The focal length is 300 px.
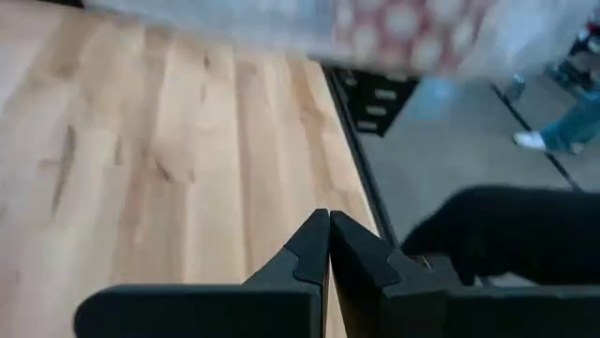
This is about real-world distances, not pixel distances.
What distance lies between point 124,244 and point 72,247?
3.4 cm

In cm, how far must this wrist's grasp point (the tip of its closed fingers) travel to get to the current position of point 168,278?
17.9

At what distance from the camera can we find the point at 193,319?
0.04 meters

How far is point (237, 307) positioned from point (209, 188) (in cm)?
27.1

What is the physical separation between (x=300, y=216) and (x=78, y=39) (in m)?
0.34

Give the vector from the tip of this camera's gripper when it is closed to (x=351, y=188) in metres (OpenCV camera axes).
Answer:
(0.045, -0.001, 0.238)

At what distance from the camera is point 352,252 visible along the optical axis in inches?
2.91

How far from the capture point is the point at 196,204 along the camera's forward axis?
27.8 centimetres

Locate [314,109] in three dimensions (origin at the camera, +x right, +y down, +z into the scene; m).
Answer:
(0.016, -0.086, 0.417)

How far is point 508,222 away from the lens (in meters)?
0.56

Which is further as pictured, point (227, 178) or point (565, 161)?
point (565, 161)

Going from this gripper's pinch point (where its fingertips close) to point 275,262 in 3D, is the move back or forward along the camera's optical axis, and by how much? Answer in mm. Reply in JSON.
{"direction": "back", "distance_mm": 42}

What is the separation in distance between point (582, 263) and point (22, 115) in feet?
2.59

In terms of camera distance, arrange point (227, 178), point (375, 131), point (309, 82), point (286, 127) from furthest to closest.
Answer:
point (375, 131), point (309, 82), point (286, 127), point (227, 178)

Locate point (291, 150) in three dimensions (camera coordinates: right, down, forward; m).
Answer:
(-0.014, -0.025, 0.356)

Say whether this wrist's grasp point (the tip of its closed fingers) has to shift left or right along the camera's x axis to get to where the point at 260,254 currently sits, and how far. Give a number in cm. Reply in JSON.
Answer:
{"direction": "left", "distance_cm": 4.7}

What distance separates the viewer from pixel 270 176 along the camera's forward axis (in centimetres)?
32.3

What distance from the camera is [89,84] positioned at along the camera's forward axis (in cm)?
32.8

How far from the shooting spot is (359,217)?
1.066 feet

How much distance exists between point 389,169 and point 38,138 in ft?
4.47

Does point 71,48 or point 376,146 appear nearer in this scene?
point 71,48

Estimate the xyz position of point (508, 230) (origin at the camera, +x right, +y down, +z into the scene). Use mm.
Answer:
(381, 108, 557)

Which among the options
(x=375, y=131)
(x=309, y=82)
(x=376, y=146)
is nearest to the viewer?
(x=309, y=82)

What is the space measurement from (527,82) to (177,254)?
3.33 m

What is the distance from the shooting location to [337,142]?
1.278ft

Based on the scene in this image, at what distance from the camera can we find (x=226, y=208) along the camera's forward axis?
28.5 centimetres

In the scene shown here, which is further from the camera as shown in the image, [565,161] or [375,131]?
[565,161]
